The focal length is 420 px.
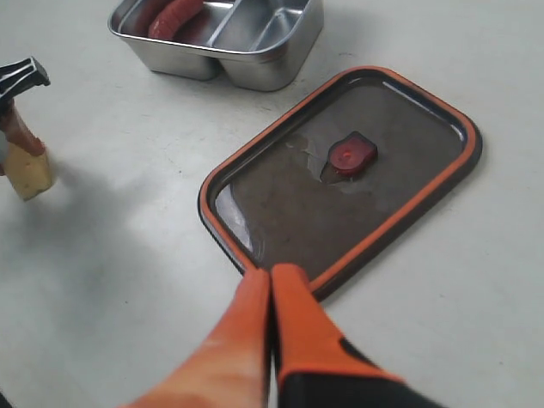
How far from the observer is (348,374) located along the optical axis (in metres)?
0.068

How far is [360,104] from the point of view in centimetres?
38.8

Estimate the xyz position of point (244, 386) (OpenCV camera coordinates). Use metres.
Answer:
(-0.004, 0.028, 0.066)

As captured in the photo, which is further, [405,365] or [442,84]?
[442,84]

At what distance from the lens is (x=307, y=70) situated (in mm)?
429

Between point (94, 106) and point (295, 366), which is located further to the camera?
point (94, 106)

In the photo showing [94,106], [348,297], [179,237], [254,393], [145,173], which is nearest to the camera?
[254,393]

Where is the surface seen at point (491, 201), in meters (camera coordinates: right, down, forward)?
(0.162, -0.002, 0.317)

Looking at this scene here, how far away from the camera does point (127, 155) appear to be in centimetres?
43.0

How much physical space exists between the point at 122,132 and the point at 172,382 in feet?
1.373

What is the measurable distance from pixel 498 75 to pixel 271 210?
0.231 m

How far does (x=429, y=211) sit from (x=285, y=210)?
4.41 inches

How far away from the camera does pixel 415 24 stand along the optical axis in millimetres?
423

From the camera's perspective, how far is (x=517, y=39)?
38.3 cm

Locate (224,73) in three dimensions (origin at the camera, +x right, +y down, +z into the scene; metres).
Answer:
(-0.051, -0.141, 0.453)

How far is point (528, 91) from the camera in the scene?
1.165 ft

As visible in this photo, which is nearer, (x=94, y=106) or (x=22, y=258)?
(x=22, y=258)

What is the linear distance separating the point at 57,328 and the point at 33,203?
143 mm

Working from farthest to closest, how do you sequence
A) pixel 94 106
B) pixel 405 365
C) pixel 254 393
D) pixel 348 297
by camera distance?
pixel 94 106 → pixel 348 297 → pixel 405 365 → pixel 254 393

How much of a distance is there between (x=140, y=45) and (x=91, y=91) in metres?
0.104

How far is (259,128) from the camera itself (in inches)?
15.98

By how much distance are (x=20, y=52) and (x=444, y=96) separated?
54.8 cm

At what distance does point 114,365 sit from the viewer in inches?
12.82
